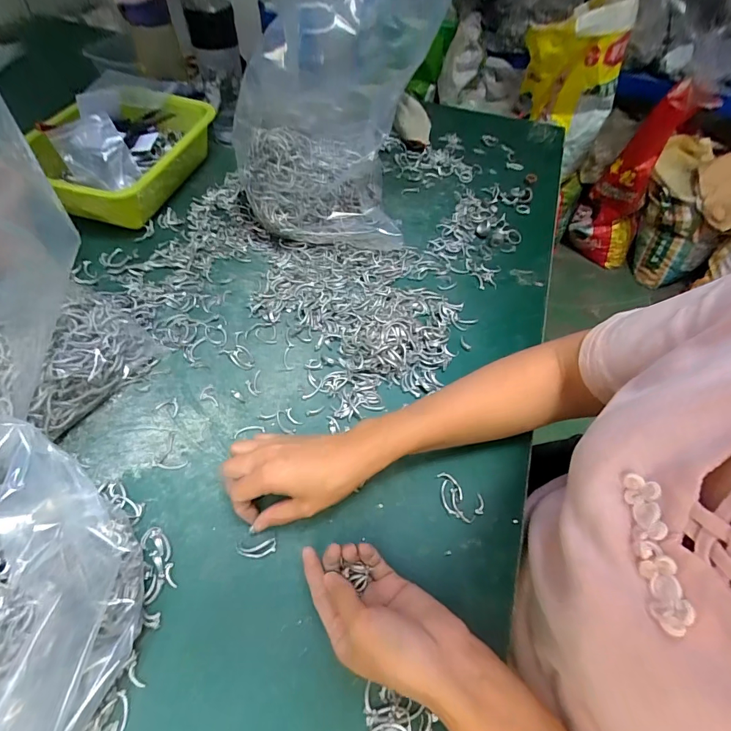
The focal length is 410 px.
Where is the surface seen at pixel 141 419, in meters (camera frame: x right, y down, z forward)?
(-0.229, 0.056, 0.412)

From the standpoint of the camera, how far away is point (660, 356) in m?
0.269

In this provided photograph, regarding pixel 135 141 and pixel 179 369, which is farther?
pixel 135 141

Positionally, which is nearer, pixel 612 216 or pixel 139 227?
pixel 139 227

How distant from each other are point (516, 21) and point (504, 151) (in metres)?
1.151

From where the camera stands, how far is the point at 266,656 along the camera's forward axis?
299 millimetres

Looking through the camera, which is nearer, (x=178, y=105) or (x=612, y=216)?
(x=178, y=105)

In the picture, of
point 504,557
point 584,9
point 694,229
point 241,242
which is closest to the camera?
point 504,557

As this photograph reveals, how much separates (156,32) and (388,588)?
3.426ft

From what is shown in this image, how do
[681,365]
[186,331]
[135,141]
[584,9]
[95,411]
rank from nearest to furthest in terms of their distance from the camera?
[681,365] < [95,411] < [186,331] < [135,141] < [584,9]

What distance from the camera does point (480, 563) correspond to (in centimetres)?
34.2

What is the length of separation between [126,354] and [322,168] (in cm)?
34.5

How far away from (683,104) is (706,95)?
11.1cm

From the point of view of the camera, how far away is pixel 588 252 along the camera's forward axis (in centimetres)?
185.1

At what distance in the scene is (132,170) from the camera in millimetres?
588

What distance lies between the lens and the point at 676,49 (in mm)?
1528

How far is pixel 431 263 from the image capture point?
0.567 metres

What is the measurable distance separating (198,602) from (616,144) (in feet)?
7.174

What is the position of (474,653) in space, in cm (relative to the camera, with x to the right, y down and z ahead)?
(6.8, 18.0, 24.6)

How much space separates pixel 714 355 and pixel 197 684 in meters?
0.399

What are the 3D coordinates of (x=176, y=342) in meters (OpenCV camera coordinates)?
(-0.217, -0.025, 0.469)

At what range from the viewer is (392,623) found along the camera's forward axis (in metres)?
0.253

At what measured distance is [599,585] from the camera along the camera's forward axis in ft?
0.657
